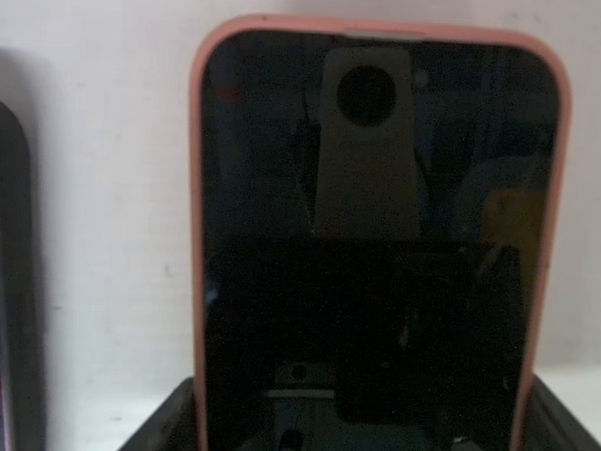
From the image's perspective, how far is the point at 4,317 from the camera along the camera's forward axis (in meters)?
0.107

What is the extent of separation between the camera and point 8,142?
0.101 m

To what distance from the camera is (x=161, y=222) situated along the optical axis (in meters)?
0.110

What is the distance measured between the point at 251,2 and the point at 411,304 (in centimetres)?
8.1

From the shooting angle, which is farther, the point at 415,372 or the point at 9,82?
the point at 9,82

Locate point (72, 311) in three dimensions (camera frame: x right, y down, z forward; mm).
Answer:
(-59, 20, 117)

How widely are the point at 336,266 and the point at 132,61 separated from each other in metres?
0.074

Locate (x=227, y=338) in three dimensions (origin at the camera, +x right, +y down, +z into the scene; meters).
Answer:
(-0.014, 0.021, 0.085)

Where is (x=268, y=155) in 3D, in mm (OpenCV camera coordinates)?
(-6, -13, 74)

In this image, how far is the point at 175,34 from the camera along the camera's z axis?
0.102 metres

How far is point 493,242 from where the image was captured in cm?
7.3

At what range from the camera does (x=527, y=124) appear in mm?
65

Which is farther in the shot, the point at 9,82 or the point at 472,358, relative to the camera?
the point at 9,82

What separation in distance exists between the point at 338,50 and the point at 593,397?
0.384 ft

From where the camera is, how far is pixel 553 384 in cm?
10.8

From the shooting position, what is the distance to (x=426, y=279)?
76 mm

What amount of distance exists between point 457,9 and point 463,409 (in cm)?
9.2

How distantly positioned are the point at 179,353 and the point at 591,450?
96mm

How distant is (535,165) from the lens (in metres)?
0.067

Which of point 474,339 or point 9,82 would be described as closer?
point 474,339
